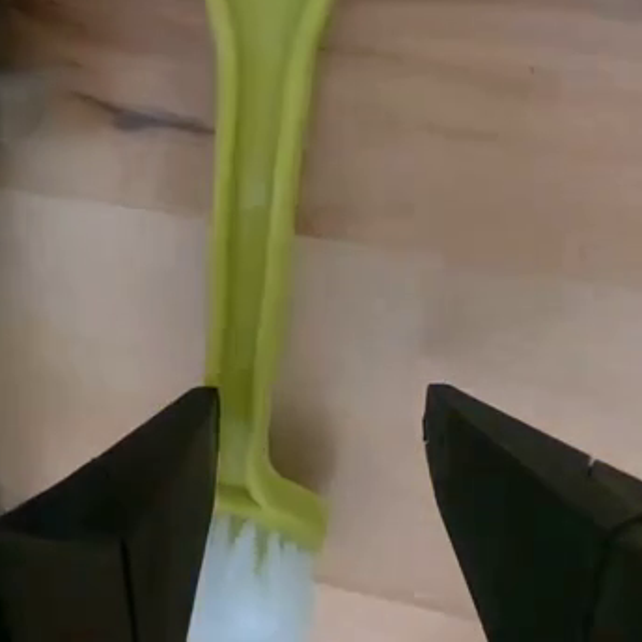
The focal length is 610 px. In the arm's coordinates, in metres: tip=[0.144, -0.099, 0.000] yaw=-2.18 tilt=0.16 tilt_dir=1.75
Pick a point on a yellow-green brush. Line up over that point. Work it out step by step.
Yellow-green brush: pixel (264, 213)
Where the gripper would land: (329, 357)
Gap right in the image: about -0.013 m
Gap up in the image: about 0.032 m
Image right, in the arm's axes = (cos(yaw), sin(yaw)) = (cos(-2.18), sin(-2.18)) = (-0.572, -0.820)
Image up, in the arm's axes = (-sin(yaw), cos(yaw)) = (0.820, -0.572)
Move = gap right * image right + gap up * image up = -0.013 * (-0.572, -0.820) + 0.032 * (0.820, -0.572) = (0.034, -0.008) m
Goal = tip + move = (0.144, -0.099) + (0.034, -0.008) = (0.178, -0.107) m
Length of the move = sqrt(0.034^2 + (-0.008)^2) = 0.035 m
Lined up before the move (within 0.02 m)? 0.035 >= 0.02, so no
